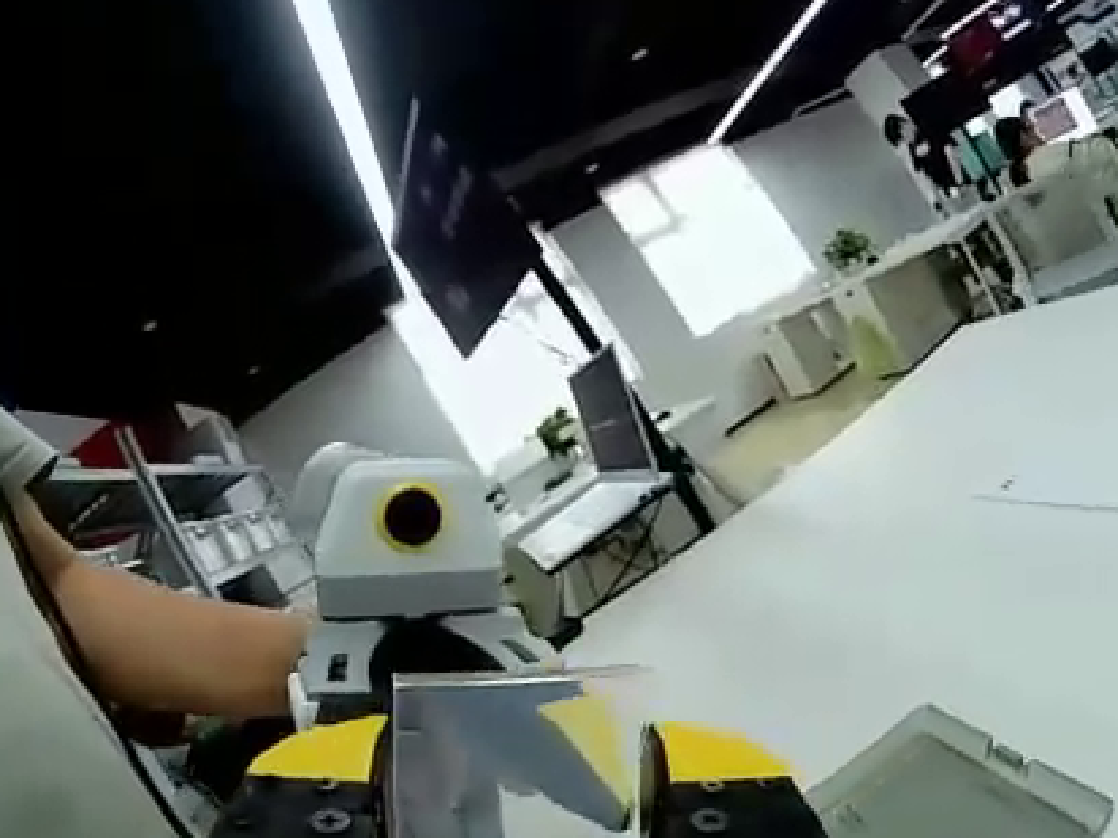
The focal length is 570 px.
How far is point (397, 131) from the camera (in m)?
2.763
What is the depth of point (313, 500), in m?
0.240
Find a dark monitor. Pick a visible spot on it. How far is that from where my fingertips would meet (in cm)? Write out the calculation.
Where the fingertips would meet: pixel (544, 703), depth: about 12.8 cm
Dark monitor: pixel (606, 405), depth: about 107.8 cm
Ahead = object depth - fingertip depth = 107.8 - 12.8 = 95.0 cm
Right of the fingertips: about 19.7 cm
Down from the fingertips: about -17.9 cm
Total distance = sqrt(ahead^2 + right^2 + down^2) = sqrt(95.0^2 + 19.7^2 + (-17.9)^2) = 98.7 cm
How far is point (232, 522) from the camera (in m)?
2.638
